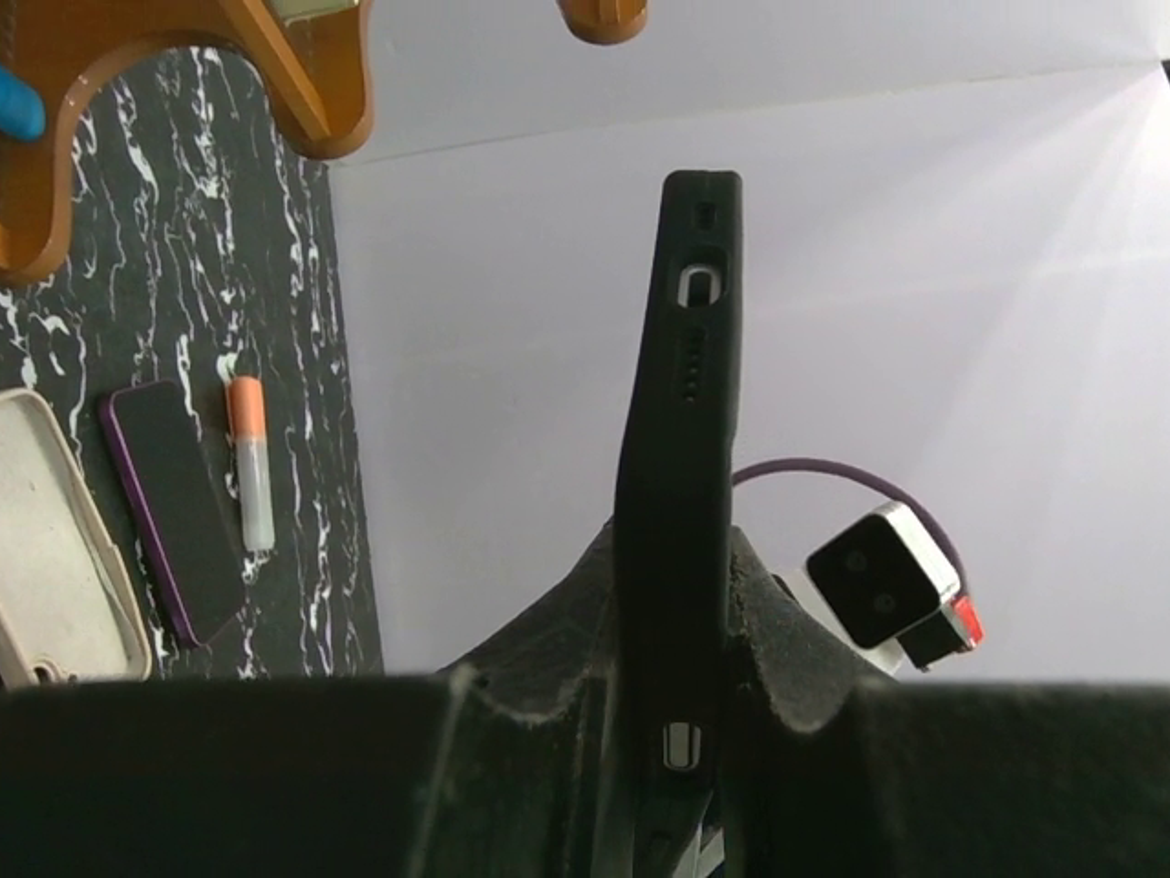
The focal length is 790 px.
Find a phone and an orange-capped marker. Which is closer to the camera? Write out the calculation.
Phone: pixel (147, 425), depth ≈ 42.5 cm
Orange-capped marker: pixel (249, 416), depth ≈ 52.7 cm
Depths: 42.5 < 52.7
Closer: phone
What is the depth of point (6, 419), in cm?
33.4
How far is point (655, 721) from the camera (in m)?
0.10
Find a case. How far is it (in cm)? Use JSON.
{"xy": [22, 547], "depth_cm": 33.1}
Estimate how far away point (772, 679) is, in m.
0.08
